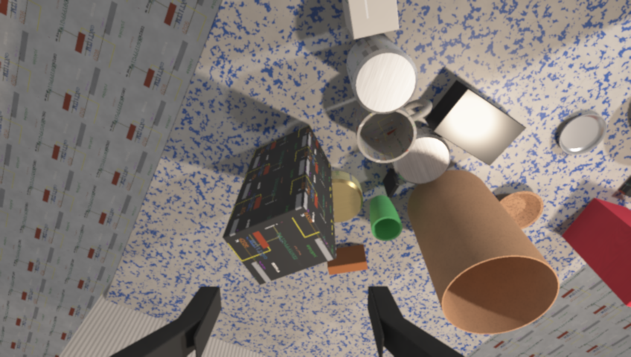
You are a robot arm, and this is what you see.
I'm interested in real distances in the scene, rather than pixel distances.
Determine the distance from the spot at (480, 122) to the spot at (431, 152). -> 3.0in
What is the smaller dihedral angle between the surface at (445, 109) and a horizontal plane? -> 89°
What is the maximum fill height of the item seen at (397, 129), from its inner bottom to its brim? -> 2.8in
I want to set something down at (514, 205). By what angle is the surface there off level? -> 0°
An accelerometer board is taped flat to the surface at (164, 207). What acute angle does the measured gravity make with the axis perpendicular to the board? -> 0°
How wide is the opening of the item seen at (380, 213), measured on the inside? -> 1.6in
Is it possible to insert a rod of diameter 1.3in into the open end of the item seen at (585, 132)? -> yep
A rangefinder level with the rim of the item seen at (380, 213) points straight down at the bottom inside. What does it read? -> 2.7in
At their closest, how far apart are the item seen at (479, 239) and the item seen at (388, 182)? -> 2.0in
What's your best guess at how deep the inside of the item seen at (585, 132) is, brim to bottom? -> 0.3in
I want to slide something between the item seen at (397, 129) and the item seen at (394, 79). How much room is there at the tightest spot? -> 0.2in
